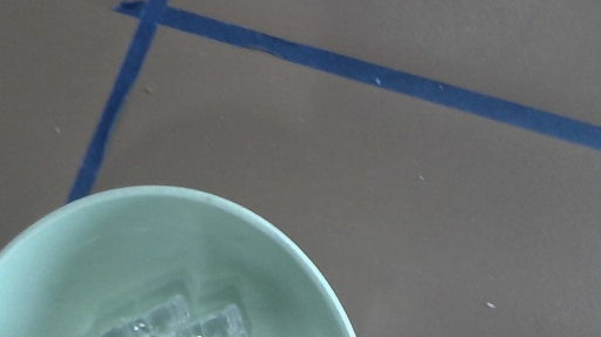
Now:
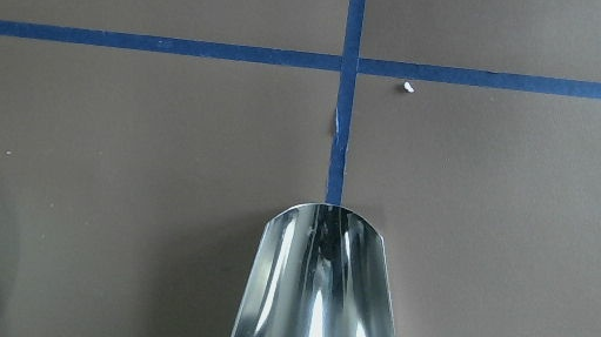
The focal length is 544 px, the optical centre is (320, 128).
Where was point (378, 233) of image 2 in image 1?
out of view
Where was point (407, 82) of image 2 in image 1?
out of view
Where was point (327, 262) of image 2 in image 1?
out of view
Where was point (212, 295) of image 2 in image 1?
out of view
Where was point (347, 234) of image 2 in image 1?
out of view
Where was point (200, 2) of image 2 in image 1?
out of view
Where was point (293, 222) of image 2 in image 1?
out of view
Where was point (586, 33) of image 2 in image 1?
out of view
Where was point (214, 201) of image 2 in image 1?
out of view
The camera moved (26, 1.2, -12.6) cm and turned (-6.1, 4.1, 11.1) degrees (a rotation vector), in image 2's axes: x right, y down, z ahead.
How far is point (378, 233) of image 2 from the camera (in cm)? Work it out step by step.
Same point in image 1: out of view, so can't triangulate
Depth by eye ≈ 33.1 cm
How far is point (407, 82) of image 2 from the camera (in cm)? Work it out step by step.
Same point in image 1: out of view, so can't triangulate
Depth by eye ≈ 34.5 cm
